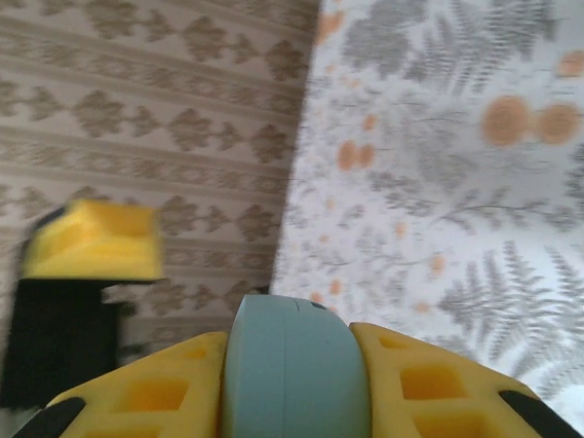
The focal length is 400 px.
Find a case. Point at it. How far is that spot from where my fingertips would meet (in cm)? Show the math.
Where the fingertips would meet: pixel (289, 347), depth ≈ 9.3 cm
Case: pixel (297, 370), depth ≈ 6.9 cm
Ahead = object depth - fingertip depth = 6.9 - 9.3 = -2.4 cm
Right of the fingertips ≈ 0.1 cm
Down from the fingertips ≈ -0.5 cm
Distance = sqrt(ahead^2 + right^2 + down^2) = sqrt((-2.4)^2 + 0.1^2 + (-0.5)^2) = 2.5 cm
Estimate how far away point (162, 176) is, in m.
0.640
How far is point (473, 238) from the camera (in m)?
0.322
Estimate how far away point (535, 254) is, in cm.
27.6
